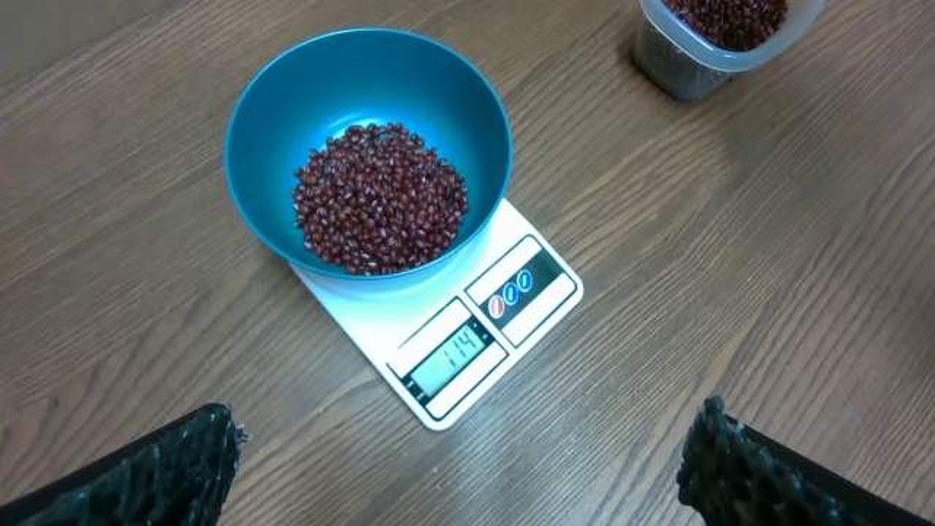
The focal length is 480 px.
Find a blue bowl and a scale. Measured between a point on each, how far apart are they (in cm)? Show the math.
Blue bowl: at (365, 75), depth: about 32.7 cm
Scale: at (443, 323), depth: about 32.9 cm
Offset in the image plane: about 18.0 cm
Depth offset = 32.9 - 32.7 = 0.2 cm
Distance = sqrt(offset in the image plane^2 + depth offset^2) = sqrt(18.0^2 + 0.2^2) = 18.0 cm
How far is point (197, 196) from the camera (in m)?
0.367
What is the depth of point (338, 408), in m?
0.326
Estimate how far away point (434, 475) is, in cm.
31.8
